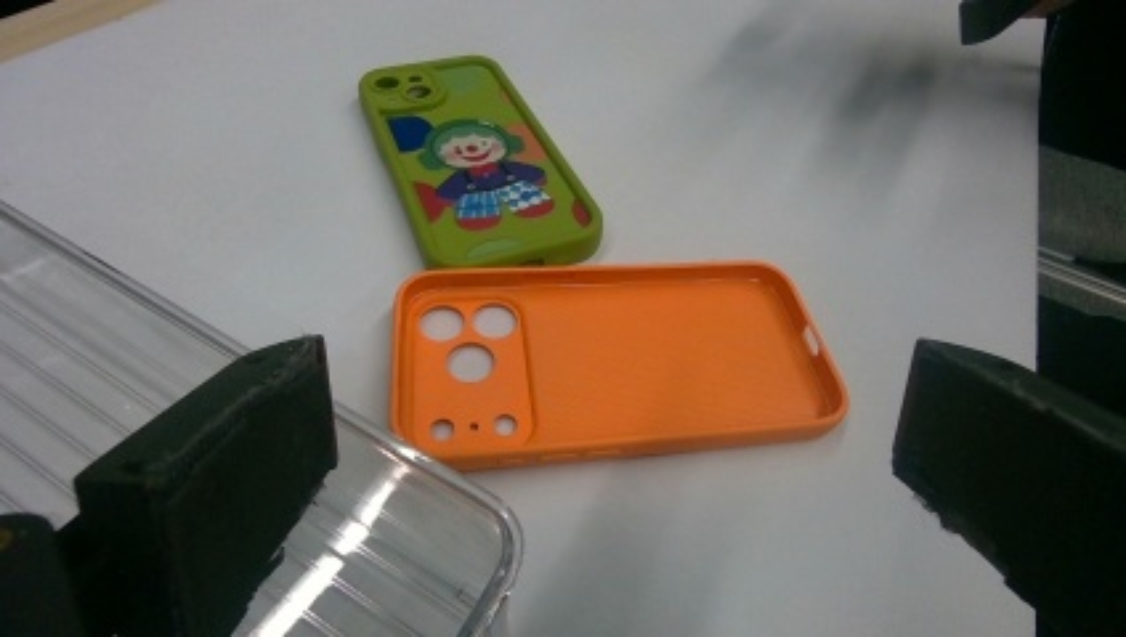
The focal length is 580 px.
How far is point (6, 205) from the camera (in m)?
0.23
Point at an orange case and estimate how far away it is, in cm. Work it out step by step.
Position in the image: (654, 359)
Edges: (394, 373), (826, 349)
Apparent span = sqrt((826 - 394)^2 + (373 - 349)^2) = 433 px
Real span: about 15.9 cm
Distance = focal length * real span / apparent span = 580 * 15.9 / 433 = 21.3 cm
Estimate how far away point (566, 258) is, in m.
0.24
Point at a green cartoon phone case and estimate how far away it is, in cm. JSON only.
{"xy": [503, 211], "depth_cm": 24.4}
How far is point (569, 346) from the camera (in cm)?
21.4
